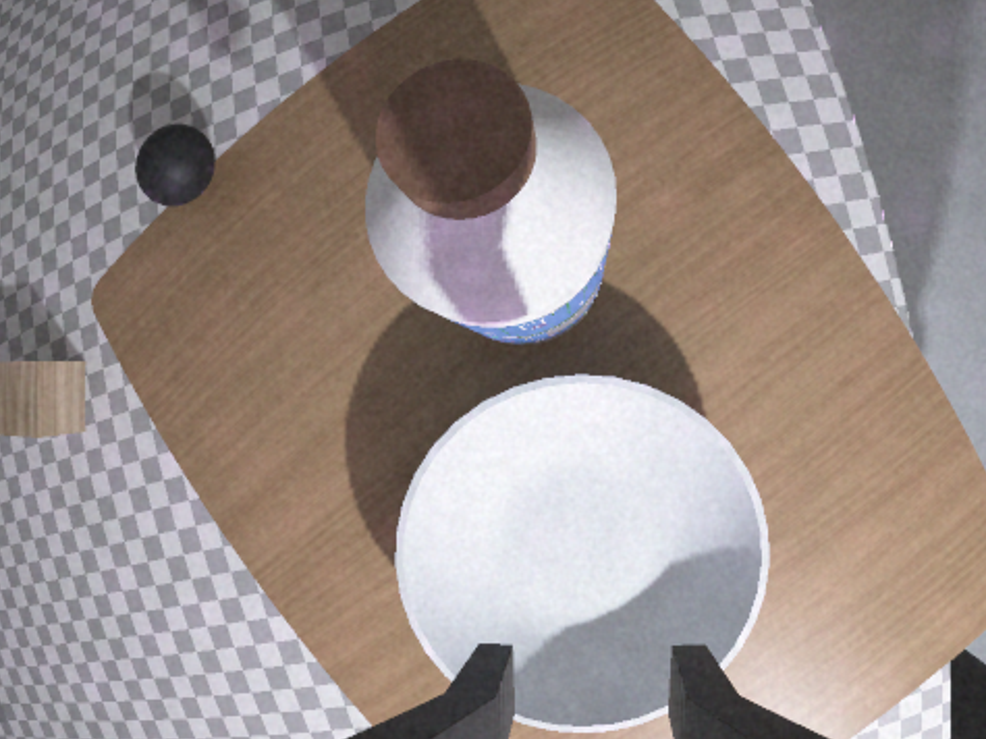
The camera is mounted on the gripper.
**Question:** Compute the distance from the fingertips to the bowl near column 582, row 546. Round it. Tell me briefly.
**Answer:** Straight-line range from the fingertips to the bowl: 6 inches.

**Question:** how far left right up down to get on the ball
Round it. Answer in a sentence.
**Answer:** Getting the TCP in line with the ball takes 7 inches to the left and 6 inches up.

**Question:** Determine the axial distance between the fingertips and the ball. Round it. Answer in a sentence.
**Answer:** Depth-wise, along the approach, the ball lies in front of the fingers by 4 inches.

